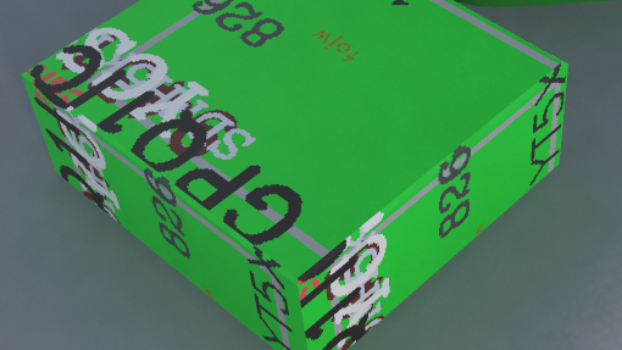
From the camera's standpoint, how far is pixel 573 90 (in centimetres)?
27.5

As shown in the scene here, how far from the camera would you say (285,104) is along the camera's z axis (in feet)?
0.775

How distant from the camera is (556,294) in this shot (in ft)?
0.777

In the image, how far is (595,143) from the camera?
0.264 m

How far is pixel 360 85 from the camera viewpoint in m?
0.238

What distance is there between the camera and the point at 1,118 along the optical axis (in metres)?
0.285

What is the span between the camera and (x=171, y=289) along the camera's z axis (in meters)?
0.247

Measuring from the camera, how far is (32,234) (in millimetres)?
260

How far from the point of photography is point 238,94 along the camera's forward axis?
0.785ft
